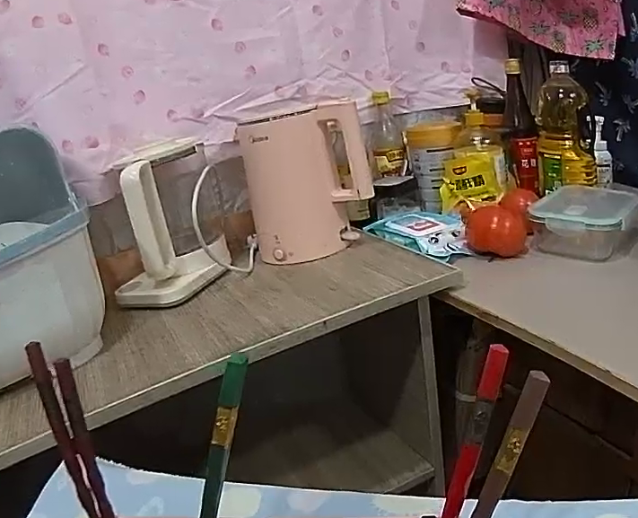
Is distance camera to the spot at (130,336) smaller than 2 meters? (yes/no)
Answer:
Yes.
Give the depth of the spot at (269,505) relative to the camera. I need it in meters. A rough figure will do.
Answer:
Around 0.42 meters.
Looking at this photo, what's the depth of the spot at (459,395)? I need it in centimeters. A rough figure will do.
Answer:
The spot at (459,395) sits about 90 centimeters away.
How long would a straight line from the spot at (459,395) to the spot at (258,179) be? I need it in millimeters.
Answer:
I get 482 millimeters.
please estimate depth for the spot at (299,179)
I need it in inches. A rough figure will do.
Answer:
About 32 inches from the camera.
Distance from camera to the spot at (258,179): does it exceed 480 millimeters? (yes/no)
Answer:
Yes.
